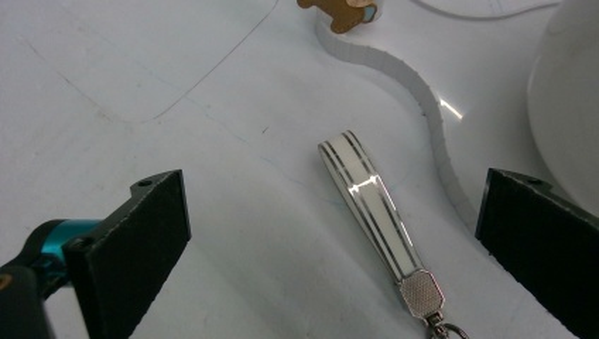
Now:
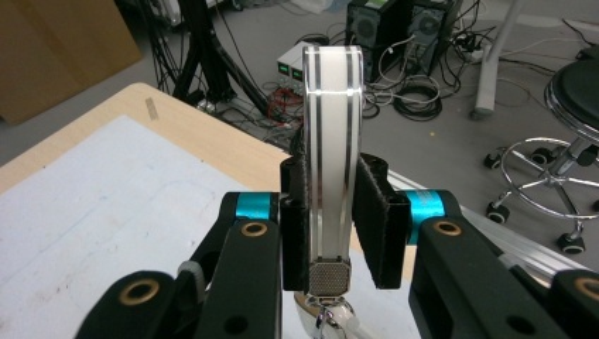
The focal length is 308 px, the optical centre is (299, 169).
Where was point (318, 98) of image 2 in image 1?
moved
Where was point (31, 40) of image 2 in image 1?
out of view
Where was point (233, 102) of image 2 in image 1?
out of view
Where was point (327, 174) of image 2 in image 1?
moved
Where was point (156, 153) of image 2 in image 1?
out of view
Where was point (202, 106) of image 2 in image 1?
out of view
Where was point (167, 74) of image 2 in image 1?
out of view
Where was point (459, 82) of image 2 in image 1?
out of view
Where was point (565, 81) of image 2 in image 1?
out of view
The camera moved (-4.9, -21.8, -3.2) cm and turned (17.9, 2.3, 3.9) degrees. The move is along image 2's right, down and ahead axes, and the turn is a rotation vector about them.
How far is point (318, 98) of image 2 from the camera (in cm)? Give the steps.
In image 1: it moved, so can't triangulate
Depth ~ 9.0 cm
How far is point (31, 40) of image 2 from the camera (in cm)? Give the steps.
In image 1: out of view, so can't triangulate
Depth ~ 136.7 cm
